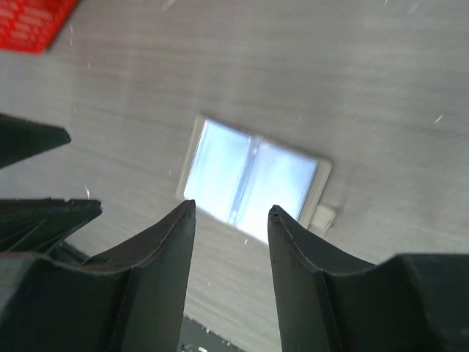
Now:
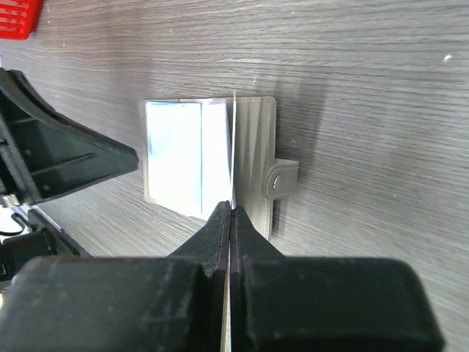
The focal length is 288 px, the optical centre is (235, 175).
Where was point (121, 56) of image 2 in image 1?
[161, 85]
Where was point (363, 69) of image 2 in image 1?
[383, 119]
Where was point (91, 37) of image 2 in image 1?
[125, 64]
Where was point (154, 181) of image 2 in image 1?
[195, 194]
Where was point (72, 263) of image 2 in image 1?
on the gripper
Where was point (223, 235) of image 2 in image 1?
on the gripper
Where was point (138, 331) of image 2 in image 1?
on the gripper
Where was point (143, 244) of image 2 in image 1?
hidden
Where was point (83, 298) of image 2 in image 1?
on the gripper
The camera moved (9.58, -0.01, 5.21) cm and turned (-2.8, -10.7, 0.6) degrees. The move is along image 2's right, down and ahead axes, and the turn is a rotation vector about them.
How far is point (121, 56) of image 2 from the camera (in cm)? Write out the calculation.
In image 1: (161, 85)
Lens distortion: small
Without the rotation = (161, 85) rotated by (2.8, 10.7, -0.6) degrees = (215, 73)
Shift in x = 215 − 121 = 94 px
Pixels from centre = 215 − 235 = -20 px
Depth = (focal length × move right − pixels from centre × move ahead) ÷ shift = (288 × 9.58 − (-20) × 5.21) ÷ 94 = (2759.04 − (-104.2)) ÷ 94 = 2863.24 ÷ 94 = 30.5 cm
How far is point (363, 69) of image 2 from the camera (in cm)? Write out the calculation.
In image 1: (383, 119)
Lens distortion: small
Without the rotation = (383, 119) rotated by (2.8, 10.7, -0.6) degrees = (461, 94)
Shift in x = 461 − 363 = 98 px
Pixels from centre = 461 − 235 = 226 px
Depth = (focal length × move right − pixels from centre × move ahead) ÷ shift = (288 × 9.58 − 226 × 5.21) ÷ 98 = (2759.04 − 1177.46) ÷ 98 = 1581.58 ÷ 98 = 16.1 cm
